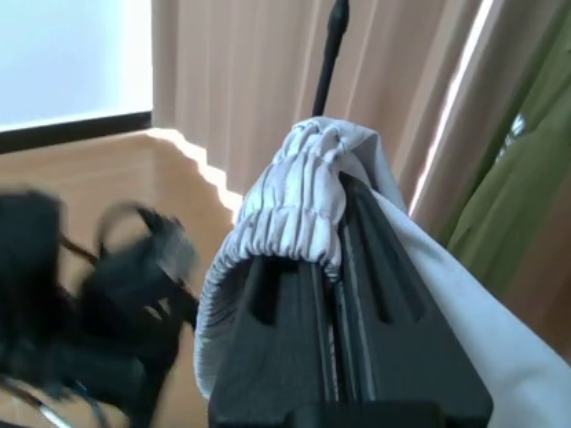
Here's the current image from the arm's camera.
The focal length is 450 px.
For this image, determine the depth of pixel (x=552, y=284).
A) 76.3 cm B) 46.1 cm
A) 76.3 cm
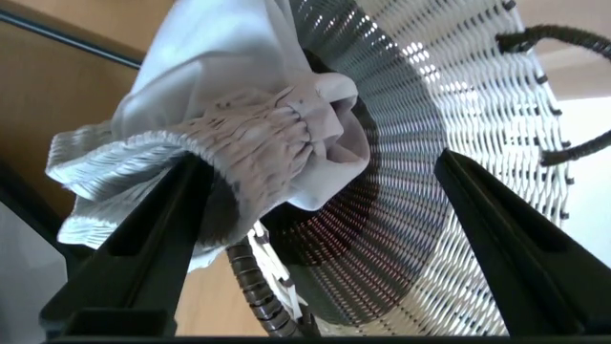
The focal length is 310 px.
For this image, determine the depth of pixel (x=36, y=162).
A) 23.8 cm B) 111.0 cm C) 239.5 cm D) 51.4 cm
D) 51.4 cm
